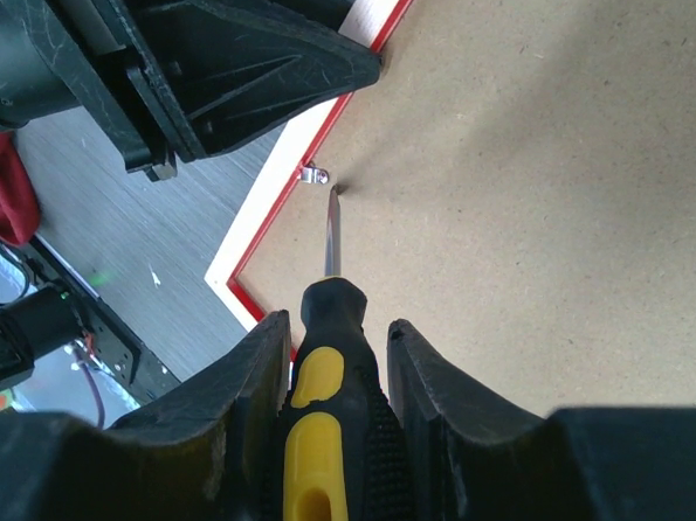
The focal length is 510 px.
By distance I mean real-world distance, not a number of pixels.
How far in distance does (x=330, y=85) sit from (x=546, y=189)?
3.68 inches

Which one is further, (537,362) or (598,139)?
(537,362)

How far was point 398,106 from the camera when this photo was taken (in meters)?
0.215

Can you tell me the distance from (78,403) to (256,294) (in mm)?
501

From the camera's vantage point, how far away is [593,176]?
18.0 cm

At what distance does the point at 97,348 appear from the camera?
1.767ft

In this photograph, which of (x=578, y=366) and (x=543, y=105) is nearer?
(x=543, y=105)

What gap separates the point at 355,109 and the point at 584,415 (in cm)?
21.0

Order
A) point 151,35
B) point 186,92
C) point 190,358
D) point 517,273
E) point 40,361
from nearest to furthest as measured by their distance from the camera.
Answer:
point 151,35 → point 186,92 → point 517,273 → point 190,358 → point 40,361

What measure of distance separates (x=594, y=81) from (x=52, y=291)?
0.525 metres

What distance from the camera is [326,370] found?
101mm

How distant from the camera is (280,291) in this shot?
1.036ft

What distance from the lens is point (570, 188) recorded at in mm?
186

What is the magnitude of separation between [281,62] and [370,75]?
38 millimetres

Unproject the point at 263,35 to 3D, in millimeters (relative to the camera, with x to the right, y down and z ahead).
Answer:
(-29, -77, 174)

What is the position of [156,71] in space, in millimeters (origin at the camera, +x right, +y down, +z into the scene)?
(-60, -59, 158)

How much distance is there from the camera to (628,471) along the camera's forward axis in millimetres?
31

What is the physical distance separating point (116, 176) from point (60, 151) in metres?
0.079

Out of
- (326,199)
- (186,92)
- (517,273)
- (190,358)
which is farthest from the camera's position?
(190,358)

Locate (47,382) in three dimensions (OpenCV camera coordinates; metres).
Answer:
(-0.440, 0.179, 0.735)

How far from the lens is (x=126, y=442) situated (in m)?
0.033

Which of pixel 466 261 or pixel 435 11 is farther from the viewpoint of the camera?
pixel 466 261

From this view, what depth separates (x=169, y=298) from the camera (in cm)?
42.2
